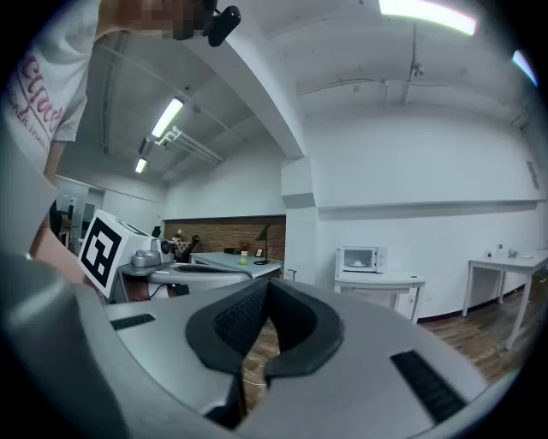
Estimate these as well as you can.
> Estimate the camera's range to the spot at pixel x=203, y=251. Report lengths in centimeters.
277.8
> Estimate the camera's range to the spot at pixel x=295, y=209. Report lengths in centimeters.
166.6
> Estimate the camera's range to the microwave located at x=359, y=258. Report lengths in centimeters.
112.8
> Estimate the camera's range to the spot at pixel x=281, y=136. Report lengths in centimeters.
129.2
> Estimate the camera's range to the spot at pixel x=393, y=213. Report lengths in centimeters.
122.8
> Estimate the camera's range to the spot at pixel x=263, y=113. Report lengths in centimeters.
100.2
